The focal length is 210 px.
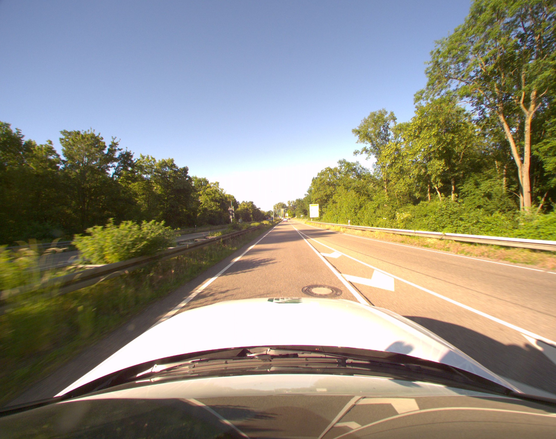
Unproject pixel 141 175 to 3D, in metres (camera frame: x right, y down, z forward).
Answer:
(-24.17, -7.33, 35.93)

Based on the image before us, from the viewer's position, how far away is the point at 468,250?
28.3ft

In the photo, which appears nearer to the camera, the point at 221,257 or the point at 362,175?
the point at 221,257

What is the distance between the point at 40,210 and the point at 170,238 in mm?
30443

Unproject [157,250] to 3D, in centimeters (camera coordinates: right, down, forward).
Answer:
(-330, 84, 552)

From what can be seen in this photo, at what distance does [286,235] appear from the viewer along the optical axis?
19344 millimetres

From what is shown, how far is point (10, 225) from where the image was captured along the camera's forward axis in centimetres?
1975

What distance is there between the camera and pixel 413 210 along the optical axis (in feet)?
57.3

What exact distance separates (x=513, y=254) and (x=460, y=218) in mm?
7587

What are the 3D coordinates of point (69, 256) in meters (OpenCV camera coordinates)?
(-13.39, 2.37, 13.14)

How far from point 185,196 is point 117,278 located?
1451 inches

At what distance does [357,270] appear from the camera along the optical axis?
6.20 m

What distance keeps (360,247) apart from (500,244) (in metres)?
5.28

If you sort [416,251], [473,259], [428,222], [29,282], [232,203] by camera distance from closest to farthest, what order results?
[29,282] < [473,259] < [416,251] < [428,222] < [232,203]

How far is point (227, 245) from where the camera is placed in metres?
10.0

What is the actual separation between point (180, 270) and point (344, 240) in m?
11.6

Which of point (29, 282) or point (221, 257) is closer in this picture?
point (29, 282)

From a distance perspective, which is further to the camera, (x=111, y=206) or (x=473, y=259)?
(x=111, y=206)

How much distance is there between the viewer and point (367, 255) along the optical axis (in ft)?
28.5

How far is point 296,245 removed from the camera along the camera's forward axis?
39.9 ft

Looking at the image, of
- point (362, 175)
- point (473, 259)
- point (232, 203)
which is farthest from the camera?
point (232, 203)

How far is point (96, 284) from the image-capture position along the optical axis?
403 cm

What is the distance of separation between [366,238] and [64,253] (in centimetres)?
2262
